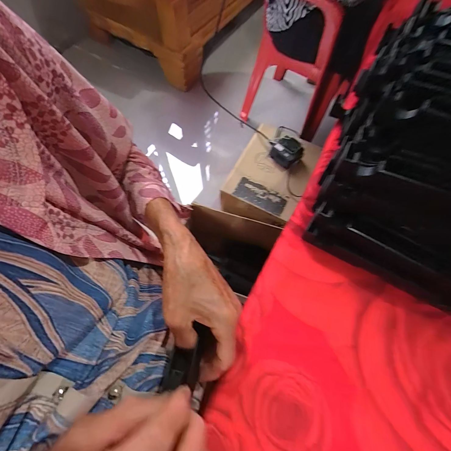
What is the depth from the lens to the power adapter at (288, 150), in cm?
76.3
